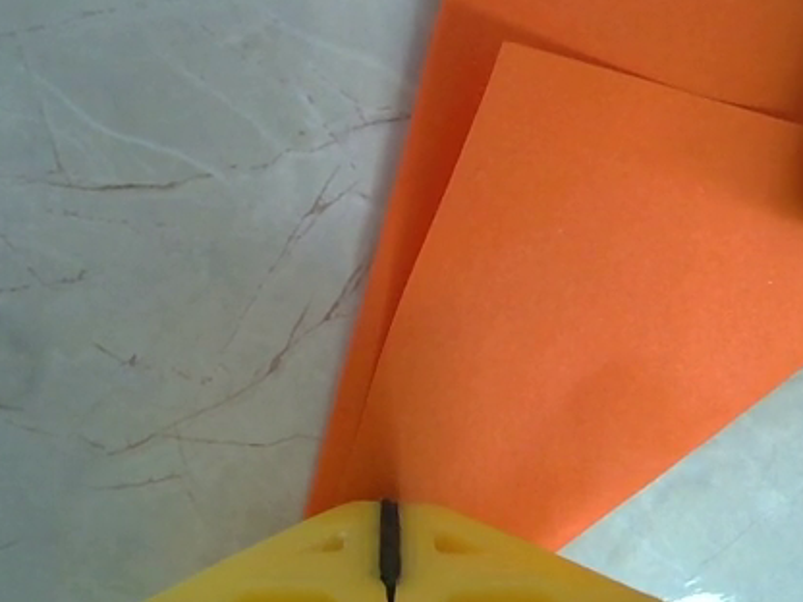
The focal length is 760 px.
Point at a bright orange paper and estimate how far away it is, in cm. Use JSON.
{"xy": [624, 276], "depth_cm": 9.2}
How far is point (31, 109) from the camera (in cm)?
7.2
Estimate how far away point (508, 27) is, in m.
0.081
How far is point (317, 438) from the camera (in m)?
0.089
